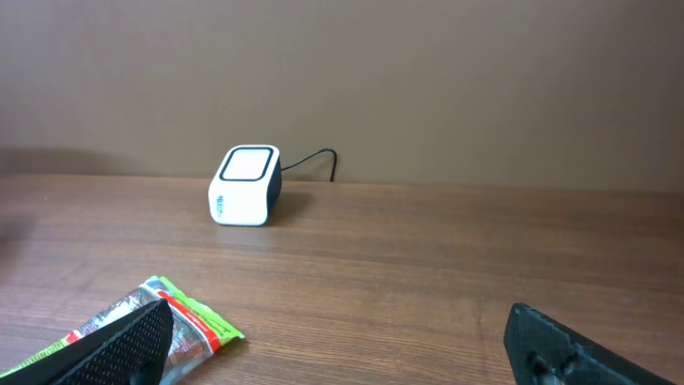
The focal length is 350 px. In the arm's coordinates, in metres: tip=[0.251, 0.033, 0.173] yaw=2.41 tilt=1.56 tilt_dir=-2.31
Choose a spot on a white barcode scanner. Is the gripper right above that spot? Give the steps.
White barcode scanner: at (248, 178)
Spot straight below the gripper: below the picture
Offset right in the picture: about -0.138 m
Offset up in the picture: about 0.396 m
Picture right, in the arm's axes = (cos(yaw), sin(yaw)) = (cos(2.41), sin(2.41)) = (-0.744, 0.668)
Picture up, in the arm's axes = (-sin(yaw), cos(yaw)) = (-0.668, -0.744)
Move = offset right * picture right + offset up * picture up = -0.138 * (-0.744, 0.668) + 0.396 * (-0.668, -0.744) = (-0.162, -0.387) m
Goal = tip + move = (0.251, 0.033) + (-0.162, -0.387) = (0.089, -0.354) m
Distance to move = sqrt((-0.162)^2 + (-0.387)^2) = 0.420 m
Lined up (within 0.02 m)? 0.420 >= 0.02, so no
